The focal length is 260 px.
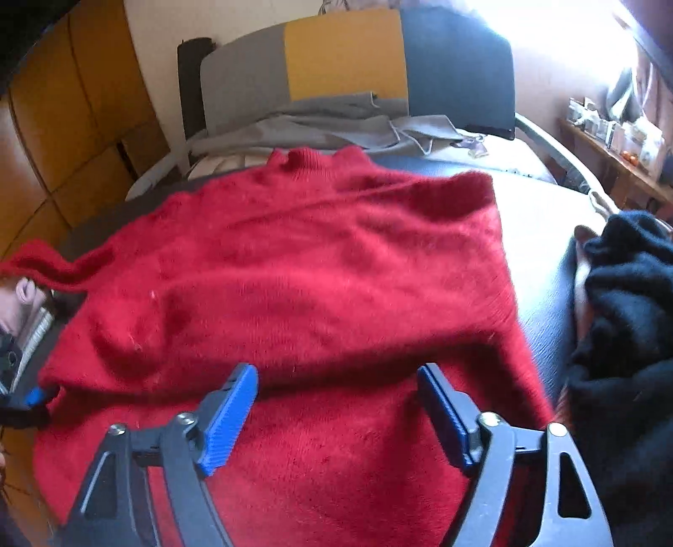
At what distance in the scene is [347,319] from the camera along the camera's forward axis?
13.4 cm

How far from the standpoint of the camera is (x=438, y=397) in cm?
9.0

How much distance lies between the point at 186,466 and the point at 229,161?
29.63 inches

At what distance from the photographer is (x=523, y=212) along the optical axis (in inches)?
9.01

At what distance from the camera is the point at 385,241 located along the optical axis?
18.0cm

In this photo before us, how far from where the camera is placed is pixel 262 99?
0.678 meters

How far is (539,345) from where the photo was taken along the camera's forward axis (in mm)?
139

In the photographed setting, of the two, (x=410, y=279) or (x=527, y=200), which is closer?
(x=410, y=279)

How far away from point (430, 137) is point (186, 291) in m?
0.607

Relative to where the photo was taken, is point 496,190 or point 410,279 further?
point 496,190

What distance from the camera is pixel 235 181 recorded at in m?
0.291

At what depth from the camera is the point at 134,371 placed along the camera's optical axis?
13.0cm

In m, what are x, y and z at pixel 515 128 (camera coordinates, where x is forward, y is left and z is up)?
(0.562, -0.585, 0.545)

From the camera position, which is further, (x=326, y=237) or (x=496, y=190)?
(x=496, y=190)

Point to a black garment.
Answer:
(627,307)

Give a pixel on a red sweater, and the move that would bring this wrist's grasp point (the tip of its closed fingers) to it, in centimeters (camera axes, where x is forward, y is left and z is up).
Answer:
[303,269], offset (3.5, 2.2, 5.2)

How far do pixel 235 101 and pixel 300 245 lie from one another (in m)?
0.895

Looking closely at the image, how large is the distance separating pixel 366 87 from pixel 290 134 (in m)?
0.305

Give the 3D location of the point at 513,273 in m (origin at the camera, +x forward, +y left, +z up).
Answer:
(0.180, -0.149, 0.018)
